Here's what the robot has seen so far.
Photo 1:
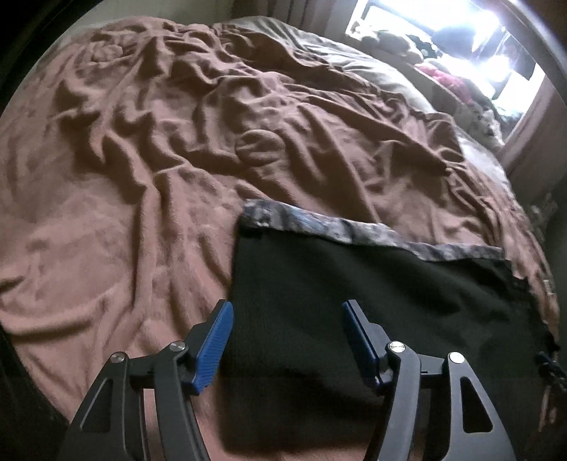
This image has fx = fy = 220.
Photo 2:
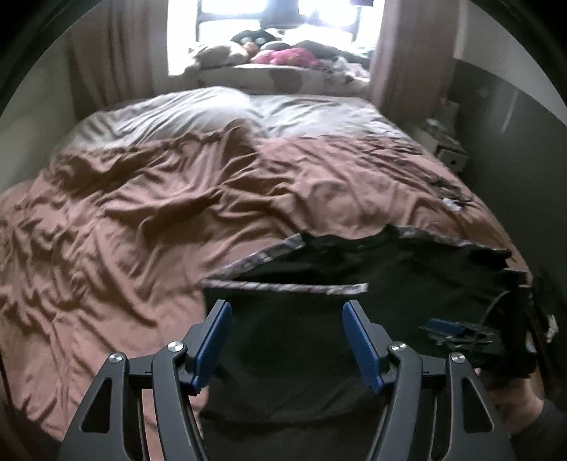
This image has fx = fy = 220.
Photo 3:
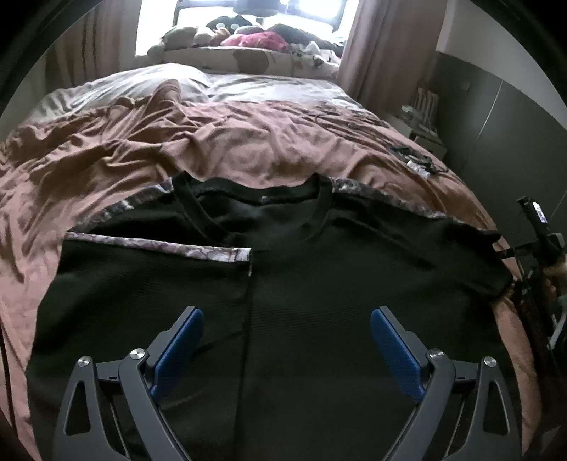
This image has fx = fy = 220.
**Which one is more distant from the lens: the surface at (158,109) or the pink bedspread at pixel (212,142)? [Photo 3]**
The surface at (158,109).

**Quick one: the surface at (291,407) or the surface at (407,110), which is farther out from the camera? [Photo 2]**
The surface at (407,110), it's more distant.

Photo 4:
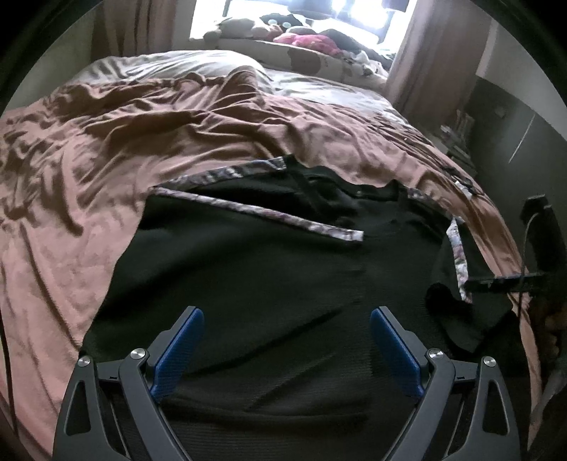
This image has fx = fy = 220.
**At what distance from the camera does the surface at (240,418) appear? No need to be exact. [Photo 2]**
Roughly 19 cm.

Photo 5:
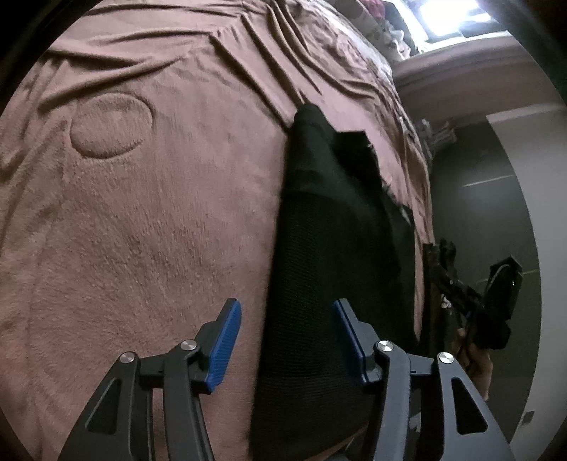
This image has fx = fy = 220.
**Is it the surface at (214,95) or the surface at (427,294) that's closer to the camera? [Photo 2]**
That would be the surface at (427,294).

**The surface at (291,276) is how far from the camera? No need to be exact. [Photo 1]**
Approximately 16 cm.

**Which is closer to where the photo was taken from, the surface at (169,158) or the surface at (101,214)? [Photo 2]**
It looks like the surface at (101,214) is nearer.

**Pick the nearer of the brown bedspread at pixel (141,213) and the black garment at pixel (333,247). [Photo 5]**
The brown bedspread is closer.

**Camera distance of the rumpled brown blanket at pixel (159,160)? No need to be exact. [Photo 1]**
It's roughly 18 cm from the lens.

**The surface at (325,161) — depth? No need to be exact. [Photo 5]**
It's about 19 cm away.

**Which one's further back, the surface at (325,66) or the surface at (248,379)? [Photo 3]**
The surface at (325,66).

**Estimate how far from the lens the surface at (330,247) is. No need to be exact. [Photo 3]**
I'd say 24 cm.

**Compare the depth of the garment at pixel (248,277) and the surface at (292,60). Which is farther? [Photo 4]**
The surface at (292,60).

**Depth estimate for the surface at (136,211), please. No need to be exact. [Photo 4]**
The surface at (136,211) sits about 20 cm away.

